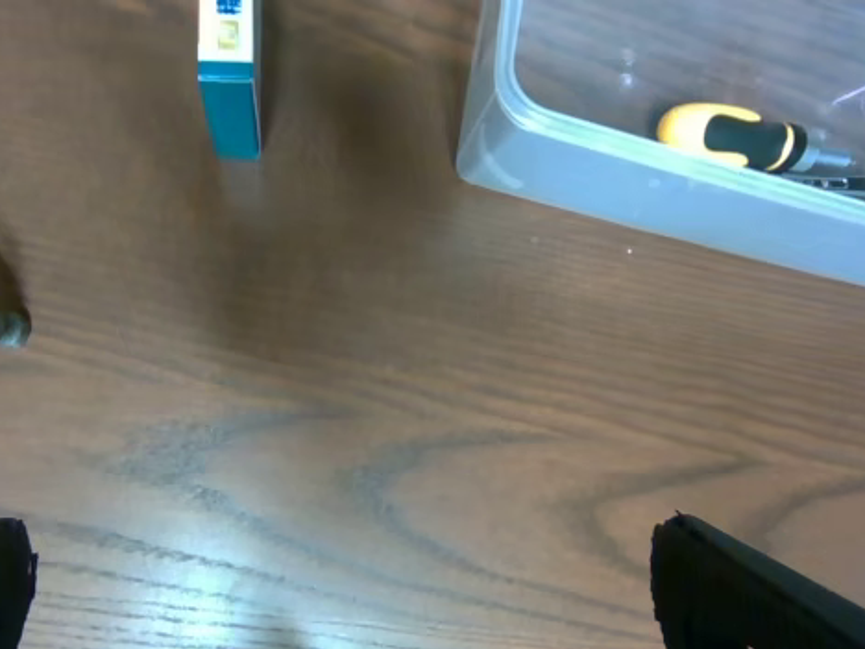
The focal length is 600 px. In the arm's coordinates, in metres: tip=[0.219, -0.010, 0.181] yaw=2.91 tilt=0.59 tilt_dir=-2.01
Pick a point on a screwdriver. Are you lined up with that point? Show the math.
Screwdriver: pixel (719, 132)
Where the gripper would land: (298, 452)
Gap right in the image ≈ 0.201 m
Gap up in the image ≈ 0.156 m
Image right, in the arm's axes = (cos(yaw), sin(yaw)) = (cos(2.91), sin(2.91)) = (-0.973, 0.230)
Image up, in the arm's axes = (-sin(yaw), cos(yaw)) = (-0.230, -0.973)
Move = gap right × image right + gap up × image up = 0.201 × (-0.973, 0.230) + 0.156 × (-0.230, -0.973) = (-0.231, -0.106) m
Target = tip + move = (0.219, -0.010) + (-0.231, -0.106) = (-0.012, -0.116) m
Length of the move = √((-0.231)² + (-0.106)²) = 0.254 m
Lined up (within 0.02 m)? 0.254 ≥ 0.02, so no
